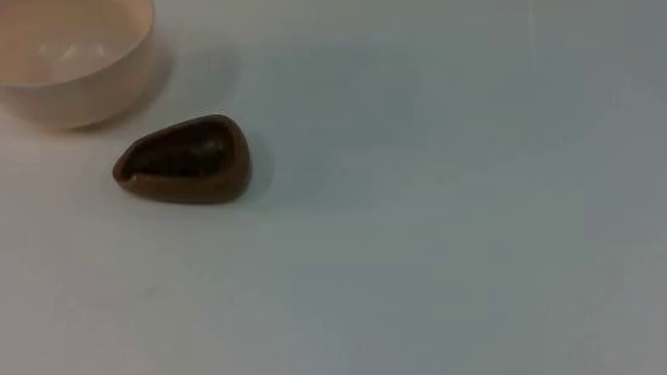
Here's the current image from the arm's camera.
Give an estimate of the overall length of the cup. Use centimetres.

9.2 centimetres

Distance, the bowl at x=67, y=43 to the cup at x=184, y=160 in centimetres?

18.7 centimetres

